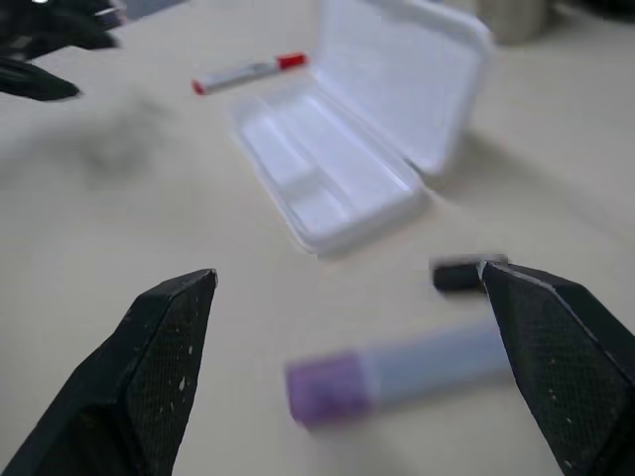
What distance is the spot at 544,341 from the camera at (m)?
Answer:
0.075
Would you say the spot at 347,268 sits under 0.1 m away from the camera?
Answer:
No
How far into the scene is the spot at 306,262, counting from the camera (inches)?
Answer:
10.2
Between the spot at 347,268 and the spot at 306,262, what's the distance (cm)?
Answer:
2.8
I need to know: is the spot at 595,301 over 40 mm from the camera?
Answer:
Yes
